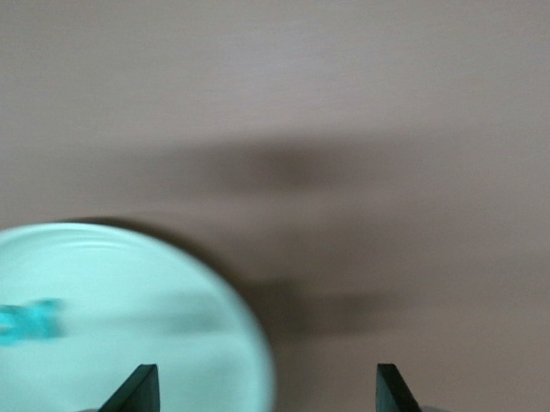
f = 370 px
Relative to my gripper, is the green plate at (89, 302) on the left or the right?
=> left
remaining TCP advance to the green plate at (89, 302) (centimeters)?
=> about 5.5 centimeters
